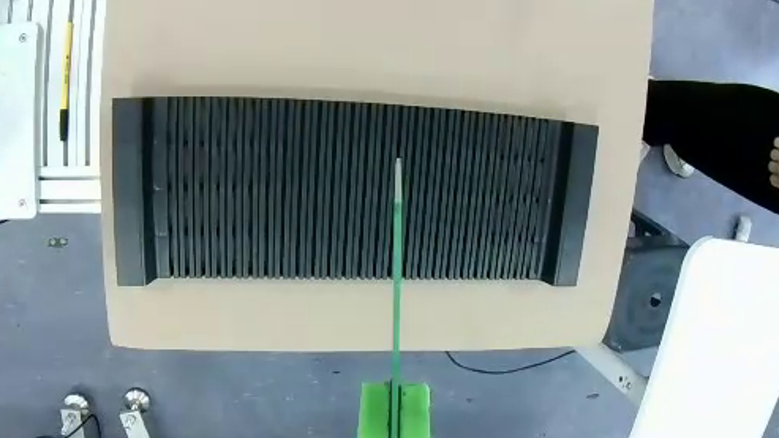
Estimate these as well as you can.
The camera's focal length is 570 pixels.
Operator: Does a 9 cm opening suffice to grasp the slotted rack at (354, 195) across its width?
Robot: no
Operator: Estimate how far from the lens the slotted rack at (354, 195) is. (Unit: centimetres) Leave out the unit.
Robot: 55.2
